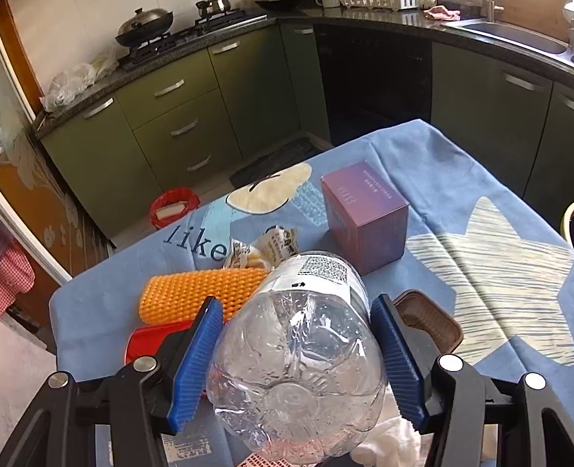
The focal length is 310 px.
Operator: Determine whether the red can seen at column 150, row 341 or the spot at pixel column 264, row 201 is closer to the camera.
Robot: The red can seen at column 150, row 341.
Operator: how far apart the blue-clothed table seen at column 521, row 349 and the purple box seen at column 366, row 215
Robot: 7.7 inches.
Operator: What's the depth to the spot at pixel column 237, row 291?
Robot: 11.2 inches.
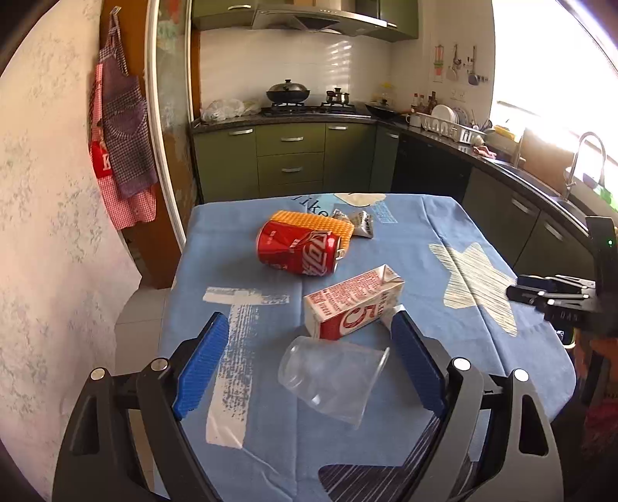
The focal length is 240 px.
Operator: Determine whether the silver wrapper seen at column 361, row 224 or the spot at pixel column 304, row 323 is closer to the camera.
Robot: The spot at pixel column 304, row 323.
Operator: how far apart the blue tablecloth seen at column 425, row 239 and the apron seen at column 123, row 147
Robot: 41.7 inches.
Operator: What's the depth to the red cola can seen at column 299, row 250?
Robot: 11.9 inches.
